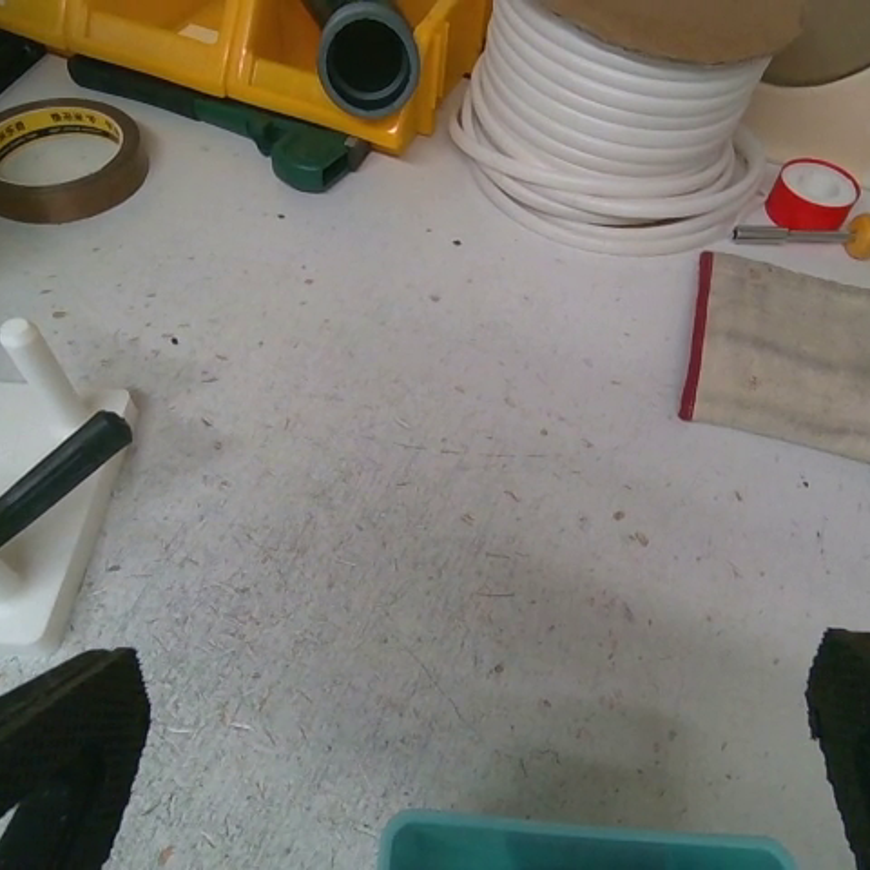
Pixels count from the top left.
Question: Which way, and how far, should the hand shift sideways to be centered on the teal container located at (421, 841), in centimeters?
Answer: left 1.2

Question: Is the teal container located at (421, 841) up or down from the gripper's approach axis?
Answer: down

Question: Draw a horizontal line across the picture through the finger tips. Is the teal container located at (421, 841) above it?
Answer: no

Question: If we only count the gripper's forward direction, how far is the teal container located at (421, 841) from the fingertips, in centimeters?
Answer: 5.2

